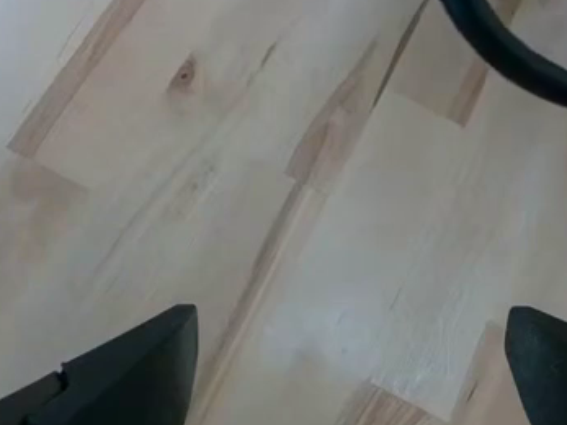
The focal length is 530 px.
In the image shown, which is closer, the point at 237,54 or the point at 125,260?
the point at 125,260

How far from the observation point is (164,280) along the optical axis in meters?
0.22

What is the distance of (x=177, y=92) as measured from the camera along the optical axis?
0.800ft

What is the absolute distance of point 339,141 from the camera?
24.6 cm

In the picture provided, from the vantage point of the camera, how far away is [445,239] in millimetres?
239

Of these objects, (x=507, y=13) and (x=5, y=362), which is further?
(x=507, y=13)

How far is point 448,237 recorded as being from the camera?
239mm

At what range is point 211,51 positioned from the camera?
0.824ft

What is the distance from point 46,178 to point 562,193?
23.7 cm

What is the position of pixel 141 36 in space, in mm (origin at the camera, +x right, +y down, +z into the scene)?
(-65, -80, 249)

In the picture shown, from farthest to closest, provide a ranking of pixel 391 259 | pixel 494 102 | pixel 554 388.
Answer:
1. pixel 494 102
2. pixel 391 259
3. pixel 554 388

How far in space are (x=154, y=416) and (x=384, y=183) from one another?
0.18 meters

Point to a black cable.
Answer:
(515, 49)

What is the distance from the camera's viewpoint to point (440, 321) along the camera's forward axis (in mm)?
229

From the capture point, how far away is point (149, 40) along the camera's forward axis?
0.818ft

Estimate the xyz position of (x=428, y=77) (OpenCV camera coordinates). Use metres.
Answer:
(0.072, -0.066, 0.261)

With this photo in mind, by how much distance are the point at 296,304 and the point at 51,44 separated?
159mm

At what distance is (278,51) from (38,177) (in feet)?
0.40
